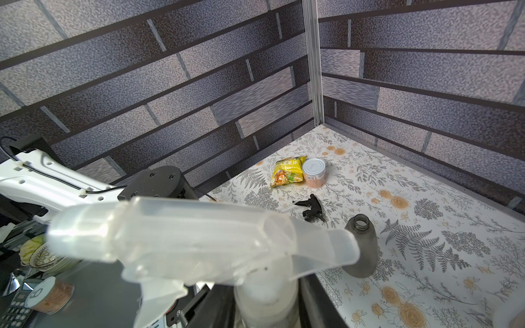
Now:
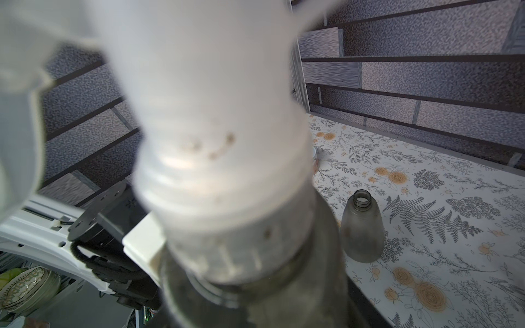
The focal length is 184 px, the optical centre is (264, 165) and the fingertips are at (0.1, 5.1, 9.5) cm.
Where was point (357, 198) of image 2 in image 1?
[356, 221]
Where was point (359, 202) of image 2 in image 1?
[358, 225]
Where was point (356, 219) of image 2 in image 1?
[354, 239]
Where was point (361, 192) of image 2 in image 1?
[361, 215]
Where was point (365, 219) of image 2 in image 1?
[362, 240]
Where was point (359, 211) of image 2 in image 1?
[357, 233]
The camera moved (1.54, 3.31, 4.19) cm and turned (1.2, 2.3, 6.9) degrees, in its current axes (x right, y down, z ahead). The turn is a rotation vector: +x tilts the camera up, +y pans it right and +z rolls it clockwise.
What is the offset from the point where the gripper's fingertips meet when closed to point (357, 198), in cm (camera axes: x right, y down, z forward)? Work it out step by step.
Same point in image 1: (356, 221)
Lens distortion: small, but non-square pixels can throw off triangulation
Depth: about 31.0 cm
Right of the camera: about 15.6 cm
Down from the camera: about 5.2 cm
From the fingertips = (right, down, depth) - fingertips = (15.6, 5.2, 31.0) - (0.1, 5.1, 9.5) = (15.5, 0.1, 21.5) cm
Would the fingertips close on that exact spot? no
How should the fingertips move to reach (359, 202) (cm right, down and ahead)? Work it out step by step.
Same point in image 1: (358, 225)
Lens distortion: small, but non-square pixels can throw off triangulation
Depth: about 30.2 cm
Right of the camera: about 15.5 cm
Down from the camera: about 5.6 cm
From the fingertips = (right, down, depth) - fingertips = (15.5, 5.6, 30.2) - (0.1, 5.1, 9.5) = (15.4, 0.5, 20.7) cm
Would the fingertips close on that exact spot? no
